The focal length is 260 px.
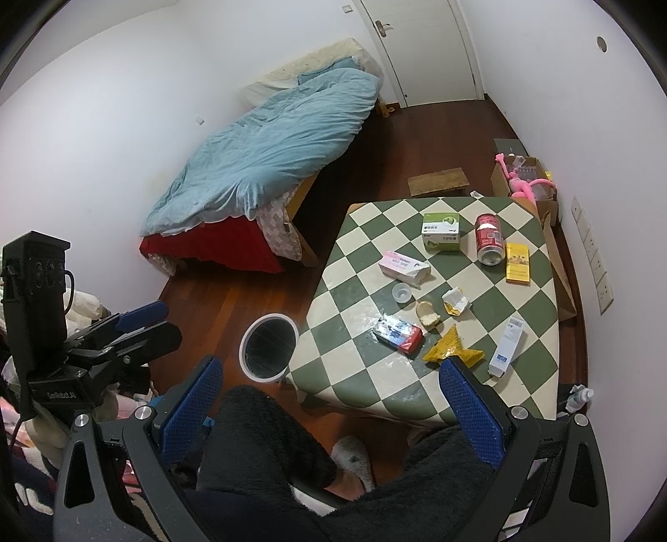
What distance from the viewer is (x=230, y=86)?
7.412 ft

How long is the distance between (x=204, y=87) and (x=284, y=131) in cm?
184.9

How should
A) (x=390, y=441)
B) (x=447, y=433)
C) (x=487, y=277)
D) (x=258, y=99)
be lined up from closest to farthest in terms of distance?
(x=447, y=433) → (x=487, y=277) → (x=390, y=441) → (x=258, y=99)

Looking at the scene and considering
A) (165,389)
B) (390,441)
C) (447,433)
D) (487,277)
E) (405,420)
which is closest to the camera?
(447,433)

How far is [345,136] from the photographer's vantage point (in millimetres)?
1215

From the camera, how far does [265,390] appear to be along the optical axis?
1068 mm

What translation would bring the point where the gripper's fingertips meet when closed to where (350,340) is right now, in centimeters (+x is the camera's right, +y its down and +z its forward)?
(3.9, 8.7, 42.0)

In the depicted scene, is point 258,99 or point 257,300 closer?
point 257,300

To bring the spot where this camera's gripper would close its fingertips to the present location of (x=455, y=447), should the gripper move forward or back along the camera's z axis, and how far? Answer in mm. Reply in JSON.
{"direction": "forward", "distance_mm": 148}

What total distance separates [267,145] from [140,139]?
145.7 centimetres

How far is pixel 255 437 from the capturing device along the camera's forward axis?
1.587 feet

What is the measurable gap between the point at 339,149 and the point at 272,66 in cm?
216.7

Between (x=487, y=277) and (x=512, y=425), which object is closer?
(x=512, y=425)

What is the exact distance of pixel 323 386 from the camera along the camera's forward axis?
0.512 metres

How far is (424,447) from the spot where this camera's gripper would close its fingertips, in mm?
364

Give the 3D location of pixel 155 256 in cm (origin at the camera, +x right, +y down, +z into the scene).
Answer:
(-148.8, -22.2, 179.0)

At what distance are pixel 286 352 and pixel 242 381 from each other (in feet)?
1.046

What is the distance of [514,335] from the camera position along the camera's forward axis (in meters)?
0.368

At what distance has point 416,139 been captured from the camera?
5.687 feet

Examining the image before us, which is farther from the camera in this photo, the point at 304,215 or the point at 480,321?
the point at 304,215

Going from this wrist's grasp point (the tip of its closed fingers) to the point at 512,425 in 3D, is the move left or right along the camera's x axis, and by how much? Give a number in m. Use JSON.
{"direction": "right", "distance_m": 0.059}

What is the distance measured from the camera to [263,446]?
0.471m

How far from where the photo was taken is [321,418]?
0.900 metres

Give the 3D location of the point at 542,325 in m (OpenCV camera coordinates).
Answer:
(0.412, 0.083, 0.376)

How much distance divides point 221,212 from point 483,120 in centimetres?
215.7

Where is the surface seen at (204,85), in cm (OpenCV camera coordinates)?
(-143.1, -220.6, 196.7)

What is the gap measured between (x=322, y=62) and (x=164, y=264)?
96.89 inches
